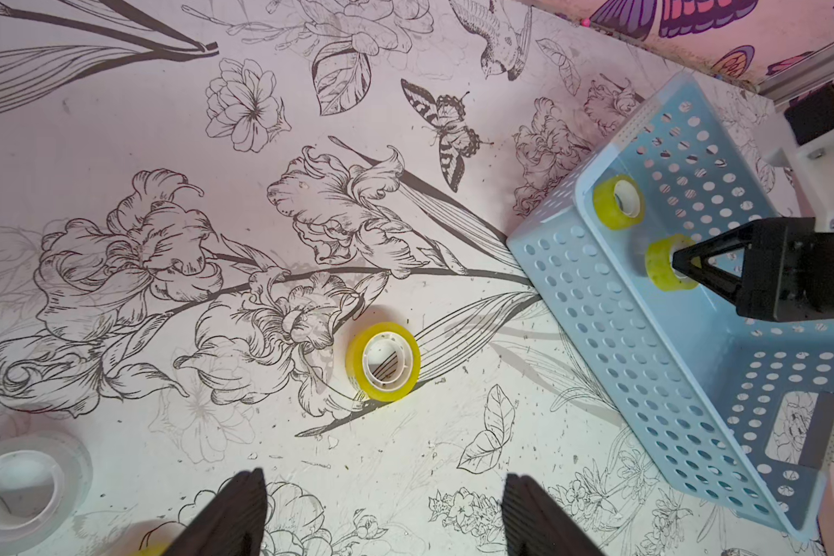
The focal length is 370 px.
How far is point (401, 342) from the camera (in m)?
0.248
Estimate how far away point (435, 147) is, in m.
0.305
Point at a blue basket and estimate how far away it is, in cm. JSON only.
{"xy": [718, 389], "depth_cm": 36.9}
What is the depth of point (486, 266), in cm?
30.1
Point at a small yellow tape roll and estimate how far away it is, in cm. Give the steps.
Position in the image: (384, 362)
Edge pixels: (358, 335), (411, 388)
Size in the image = √((411 − 358)² + (388 − 335)²) = 75 px
Real size ≈ 4.8 cm
Depth = focal length × real size / size in the image = 370 × 4.8 / 75 = 23.7 cm
